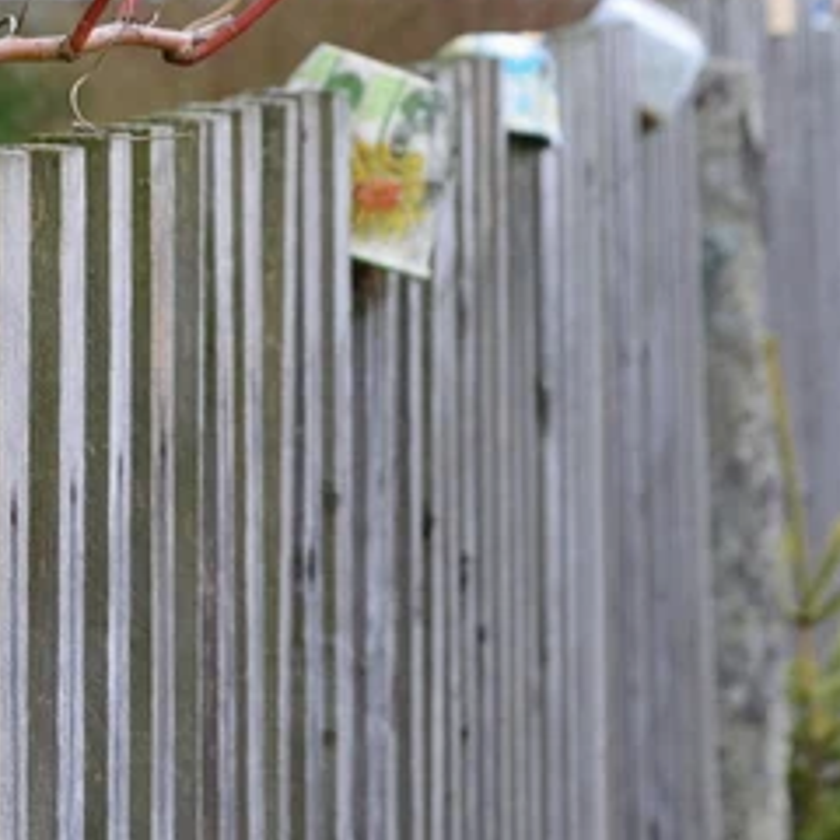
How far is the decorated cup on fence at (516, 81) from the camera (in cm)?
379.1
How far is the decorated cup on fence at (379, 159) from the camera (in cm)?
321.5
